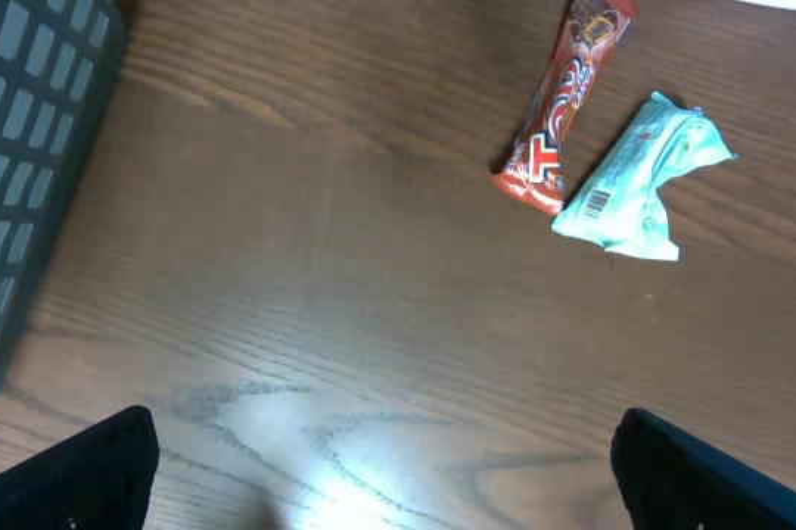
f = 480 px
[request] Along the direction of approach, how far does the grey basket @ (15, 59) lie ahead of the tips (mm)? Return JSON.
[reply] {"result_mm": 188}
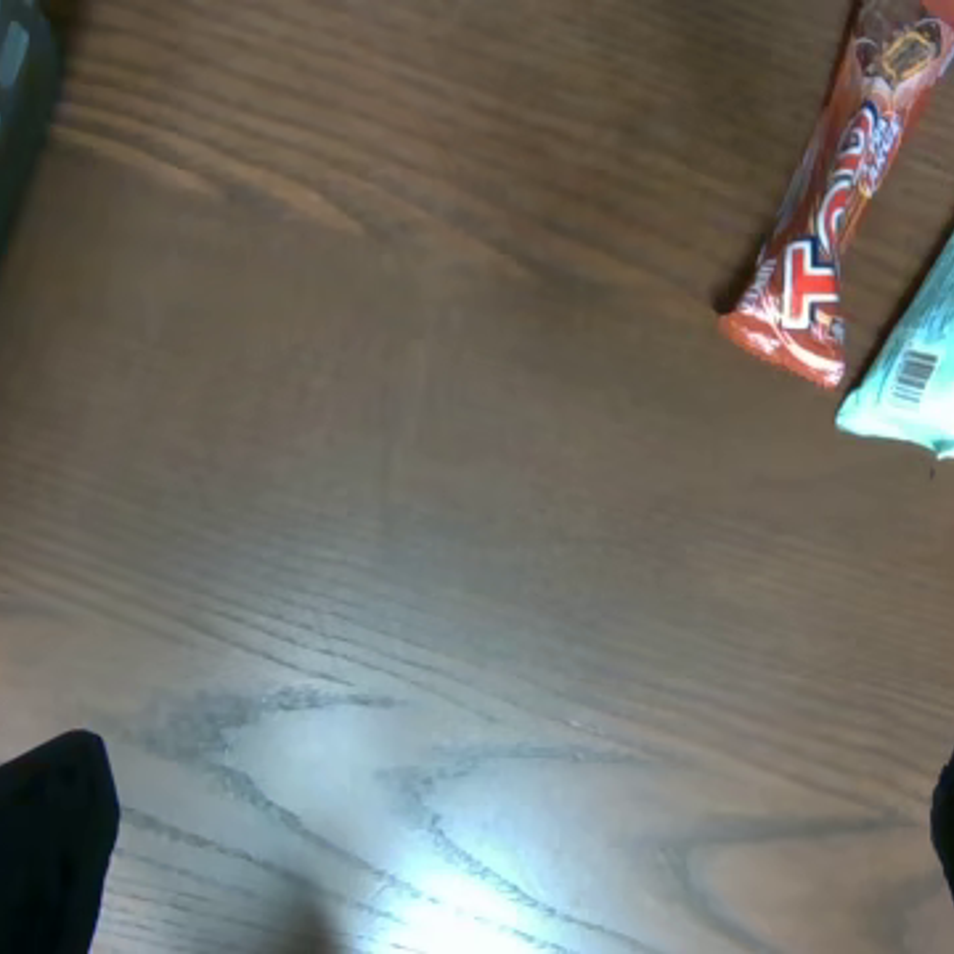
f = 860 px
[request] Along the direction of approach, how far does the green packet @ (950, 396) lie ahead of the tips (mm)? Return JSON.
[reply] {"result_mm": 242}
